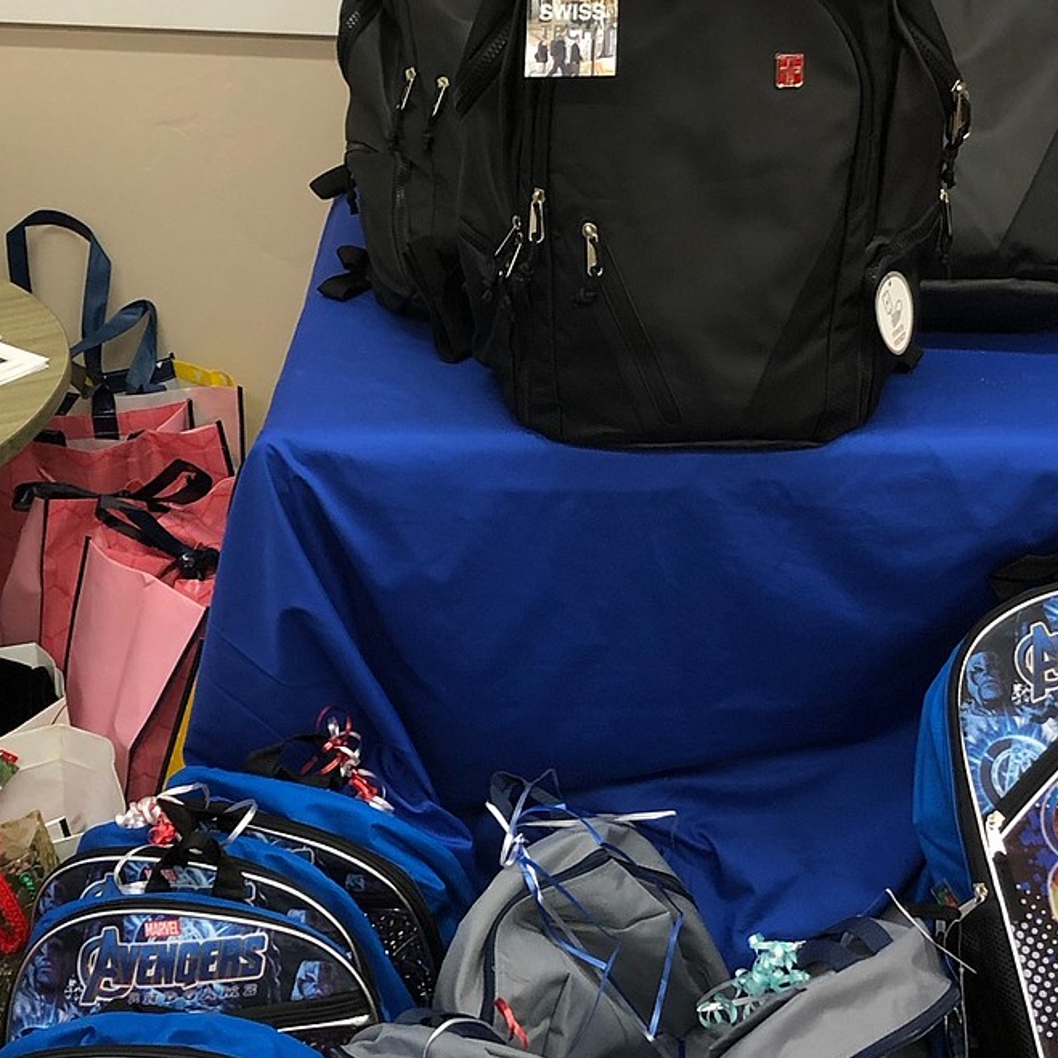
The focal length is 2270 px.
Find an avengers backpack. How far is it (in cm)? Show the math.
Location: (195, 967)
Edge pixels: (24, 957), (395, 983)
Size in the image = √((395 − 24)² + (983 − 957)²) = 372 px
Actual size ≈ 23.5 cm
Distance = focal length × actual size / size in the image = 2270 × 23.5 / 372 = 143.4 cm
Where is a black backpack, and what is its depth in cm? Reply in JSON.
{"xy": [705, 153], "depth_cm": 149.1}
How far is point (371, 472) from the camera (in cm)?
155.3
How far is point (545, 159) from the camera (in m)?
1.508
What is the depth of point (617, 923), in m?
1.528
